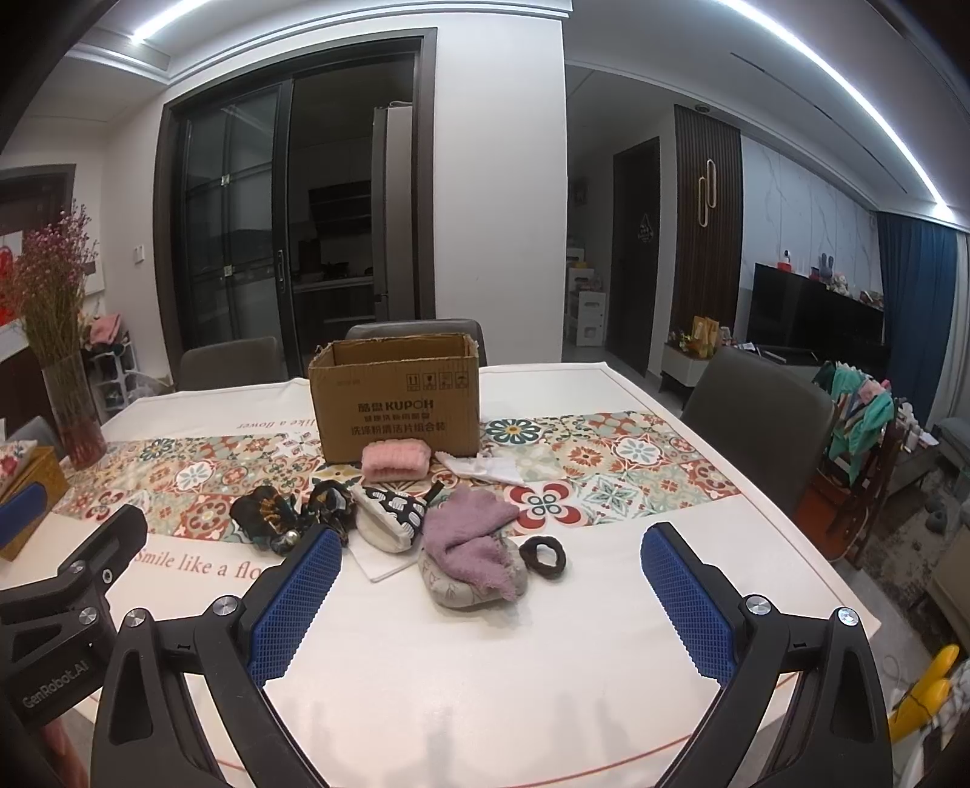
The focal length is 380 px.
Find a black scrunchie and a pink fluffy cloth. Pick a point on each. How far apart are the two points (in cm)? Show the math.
Black scrunchie: pixel (530, 548), depth ≈ 36.9 cm
Pink fluffy cloth: pixel (385, 460), depth ≈ 47.4 cm
Difference in the image plane ≈ 19.5 cm
Depth difference = 47.4 - 36.9 = 10.5 cm
Distance = √(difference in the image plane² + depth difference²) = √(19.5² + 10.5²) = 22.1 cm
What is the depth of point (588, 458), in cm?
54.2
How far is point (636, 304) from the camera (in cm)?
308.9
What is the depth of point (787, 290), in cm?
231.7
